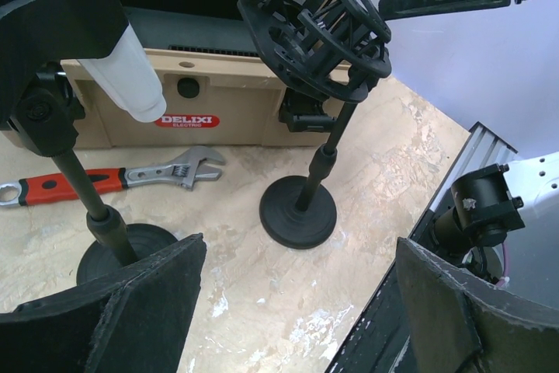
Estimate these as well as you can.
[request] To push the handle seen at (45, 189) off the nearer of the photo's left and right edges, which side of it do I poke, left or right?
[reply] right
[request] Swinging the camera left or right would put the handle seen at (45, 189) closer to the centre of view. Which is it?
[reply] left
